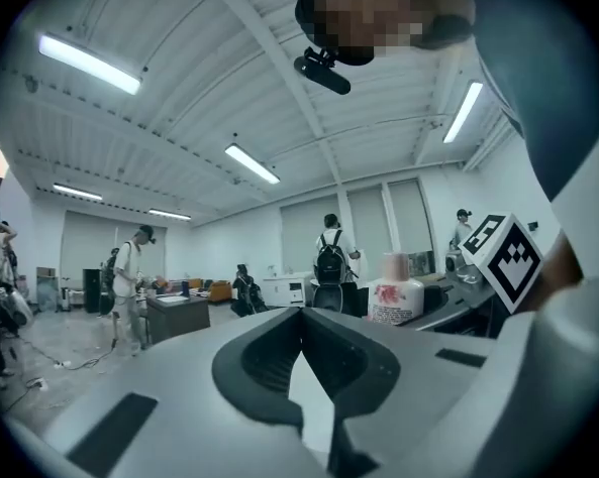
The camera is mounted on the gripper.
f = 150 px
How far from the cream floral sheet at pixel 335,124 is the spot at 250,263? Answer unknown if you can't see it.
unknown

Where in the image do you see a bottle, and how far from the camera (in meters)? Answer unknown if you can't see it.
394,295, 0.15m

